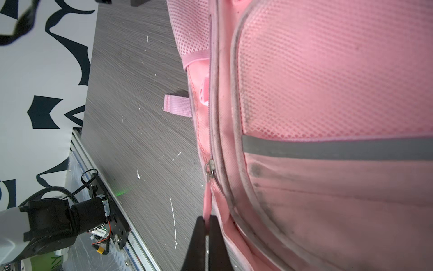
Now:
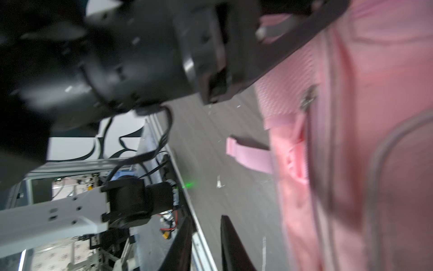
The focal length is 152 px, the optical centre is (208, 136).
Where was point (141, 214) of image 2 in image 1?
[66, 232]
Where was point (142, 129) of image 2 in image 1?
[67, 159]
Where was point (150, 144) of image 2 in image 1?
[78, 174]
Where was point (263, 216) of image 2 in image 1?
[168, 182]
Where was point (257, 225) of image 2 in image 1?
[166, 192]
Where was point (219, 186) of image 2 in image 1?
[139, 177]
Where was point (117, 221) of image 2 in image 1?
[33, 245]
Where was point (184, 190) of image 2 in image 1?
[114, 198]
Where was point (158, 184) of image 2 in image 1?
[85, 201]
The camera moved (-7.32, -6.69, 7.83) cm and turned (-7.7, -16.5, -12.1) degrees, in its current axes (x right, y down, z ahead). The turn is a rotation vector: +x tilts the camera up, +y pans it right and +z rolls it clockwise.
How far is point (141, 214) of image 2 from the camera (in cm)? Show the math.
Match in image 1: (66, 232)
Lens distortion: small, but non-square pixels can throw off triangulation
Depth by eye ≈ 29.9 cm
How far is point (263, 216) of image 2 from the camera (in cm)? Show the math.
Match in image 1: (168, 182)
Lens distortion: small, but non-square pixels can throw off triangulation
Depth by eye ≈ 19.8 cm
